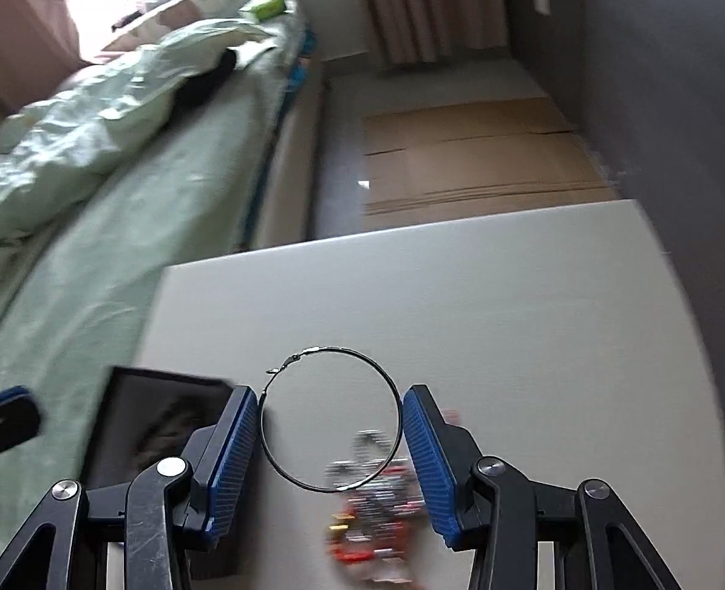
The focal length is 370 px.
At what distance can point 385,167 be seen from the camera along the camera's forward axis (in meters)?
1.013

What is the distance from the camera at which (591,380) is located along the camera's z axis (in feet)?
0.605

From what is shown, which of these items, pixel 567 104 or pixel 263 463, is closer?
pixel 263 463

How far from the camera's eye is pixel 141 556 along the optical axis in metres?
0.043

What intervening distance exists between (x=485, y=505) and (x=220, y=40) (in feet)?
2.571

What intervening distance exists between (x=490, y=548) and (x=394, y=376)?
17.1cm

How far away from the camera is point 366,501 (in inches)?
6.91

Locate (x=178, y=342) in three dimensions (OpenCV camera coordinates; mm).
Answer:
(-148, 38, 274)

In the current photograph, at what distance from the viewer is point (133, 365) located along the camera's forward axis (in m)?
0.283

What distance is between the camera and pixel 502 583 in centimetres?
4.2

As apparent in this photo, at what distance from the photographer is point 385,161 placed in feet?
3.373

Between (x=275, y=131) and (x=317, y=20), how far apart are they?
2.977 ft

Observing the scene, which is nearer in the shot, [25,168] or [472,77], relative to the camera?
[25,168]

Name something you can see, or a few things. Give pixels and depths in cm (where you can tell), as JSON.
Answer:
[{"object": "counter", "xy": [535, 308], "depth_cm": 22.0}, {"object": "hoop", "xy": [330, 420]}]

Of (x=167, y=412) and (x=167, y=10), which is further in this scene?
(x=167, y=10)

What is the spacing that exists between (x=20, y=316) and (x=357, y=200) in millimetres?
815

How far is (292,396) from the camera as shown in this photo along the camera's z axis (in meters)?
0.228

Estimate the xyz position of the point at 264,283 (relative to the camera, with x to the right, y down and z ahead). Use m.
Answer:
(-0.077, -0.009, 0.287)
